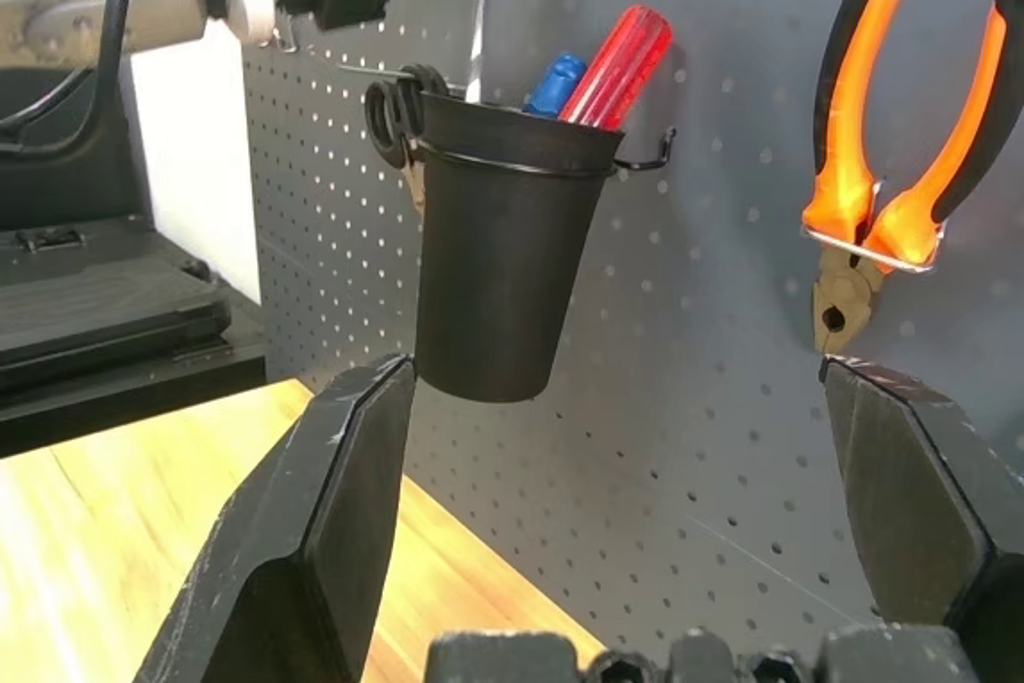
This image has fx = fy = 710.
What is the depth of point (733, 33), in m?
0.287
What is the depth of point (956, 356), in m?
0.252
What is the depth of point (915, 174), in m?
0.249
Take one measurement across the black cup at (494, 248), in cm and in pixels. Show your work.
True size ~ 11.9 cm
Opposite edges: (463, 398), (523, 112)
Size in the image = sqrt((523 - 463)**2 + (398 - 112)**2) = 292 px
